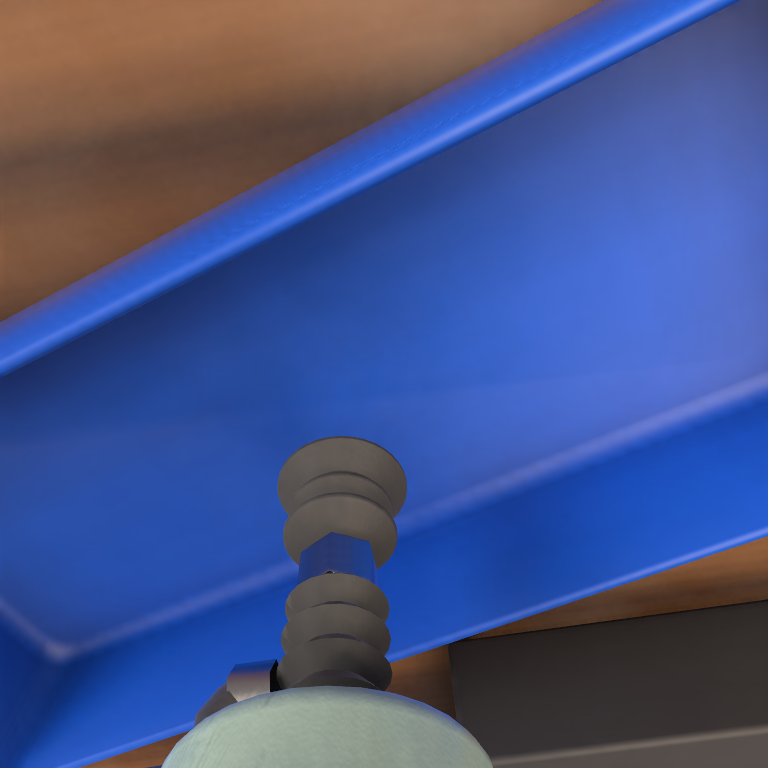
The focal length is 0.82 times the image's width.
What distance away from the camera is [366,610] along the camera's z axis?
90 millimetres

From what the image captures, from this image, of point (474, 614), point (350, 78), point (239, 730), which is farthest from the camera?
point (474, 614)

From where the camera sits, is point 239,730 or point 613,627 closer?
point 239,730

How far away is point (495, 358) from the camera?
0.491 ft

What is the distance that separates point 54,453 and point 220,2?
0.365ft

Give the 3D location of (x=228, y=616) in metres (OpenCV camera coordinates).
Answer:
(-0.044, 0.066, 0.179)

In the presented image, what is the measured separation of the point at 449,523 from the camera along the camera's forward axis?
168mm

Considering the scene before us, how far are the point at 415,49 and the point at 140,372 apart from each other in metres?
0.092

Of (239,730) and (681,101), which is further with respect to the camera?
(681,101)

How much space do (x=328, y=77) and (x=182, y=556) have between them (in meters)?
0.130

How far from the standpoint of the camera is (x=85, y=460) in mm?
162

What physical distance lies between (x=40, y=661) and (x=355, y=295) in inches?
5.99

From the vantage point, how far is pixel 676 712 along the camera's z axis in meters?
0.173

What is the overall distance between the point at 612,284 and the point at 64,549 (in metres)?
0.159

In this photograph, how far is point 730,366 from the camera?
0.152 metres

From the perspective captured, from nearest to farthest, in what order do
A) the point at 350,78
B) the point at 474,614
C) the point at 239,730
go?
1. the point at 239,730
2. the point at 350,78
3. the point at 474,614

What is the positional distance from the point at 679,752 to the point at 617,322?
0.117 metres

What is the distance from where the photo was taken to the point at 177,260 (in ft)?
0.327

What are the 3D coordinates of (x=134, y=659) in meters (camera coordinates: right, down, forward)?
(-0.072, 0.079, 0.183)

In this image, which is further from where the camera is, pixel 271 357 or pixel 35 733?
pixel 35 733

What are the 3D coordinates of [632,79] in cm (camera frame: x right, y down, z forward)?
(4.7, -5.7, 12.0)

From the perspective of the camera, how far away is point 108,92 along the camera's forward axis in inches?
4.79

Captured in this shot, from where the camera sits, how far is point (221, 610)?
18.3cm
